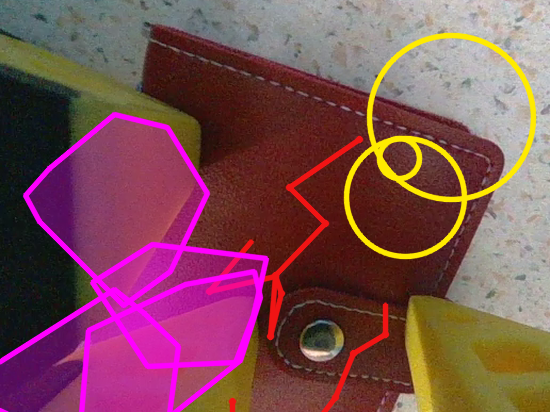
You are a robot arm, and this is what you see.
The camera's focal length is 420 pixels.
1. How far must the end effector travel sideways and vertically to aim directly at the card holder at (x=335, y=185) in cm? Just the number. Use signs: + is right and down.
(0.1, -2.9)
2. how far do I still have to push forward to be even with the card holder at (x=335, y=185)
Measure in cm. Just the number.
0.8
